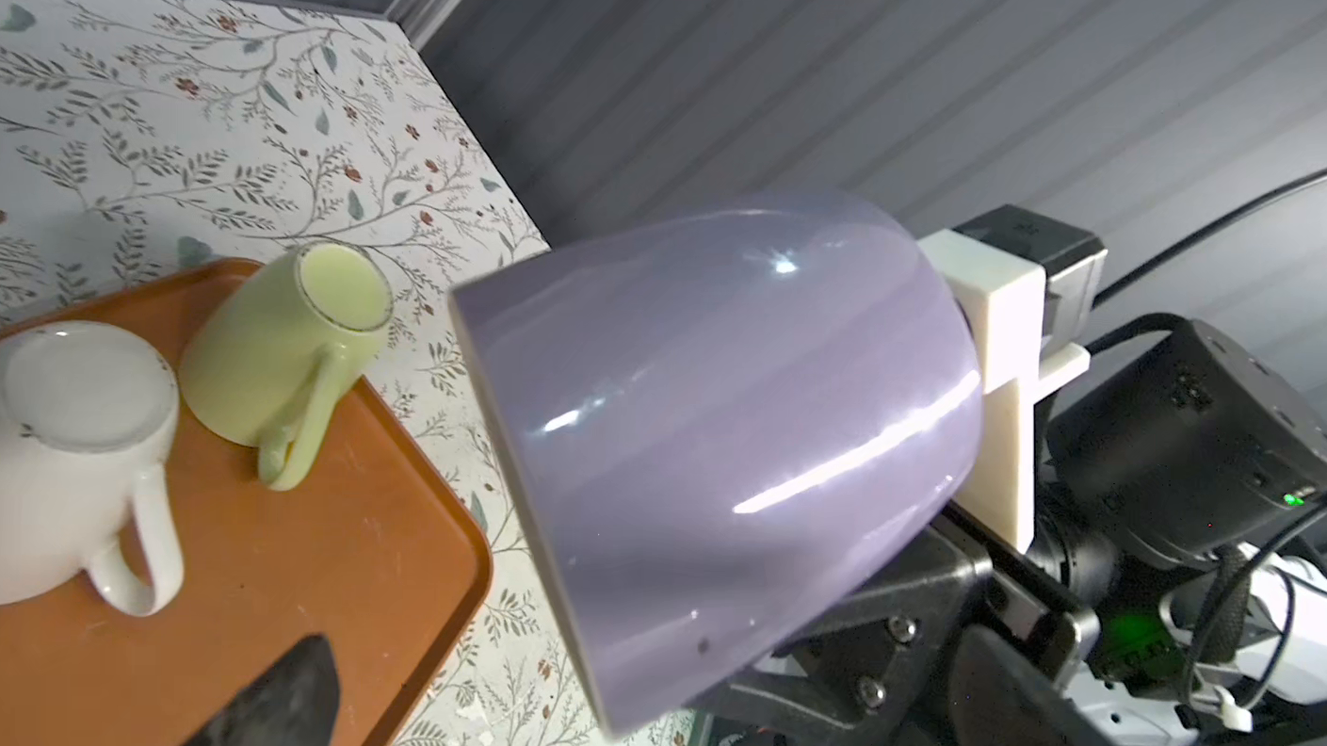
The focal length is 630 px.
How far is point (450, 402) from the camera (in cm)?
50.9
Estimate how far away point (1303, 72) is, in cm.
52.5
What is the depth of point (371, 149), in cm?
58.9
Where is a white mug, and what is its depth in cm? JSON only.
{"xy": [12, 465], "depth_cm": 21.1}
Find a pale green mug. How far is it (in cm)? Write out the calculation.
Pixel: (278, 359)
Opposite edges: (229, 441), (345, 246)
Span in pixels = sqrt((345 - 229)^2 + (441 - 246)^2) = 227 px
Physical span: about 12.1 cm
Distance = focal length * physical span / span in pixels = 630 * 12.1 / 227 = 33.6 cm
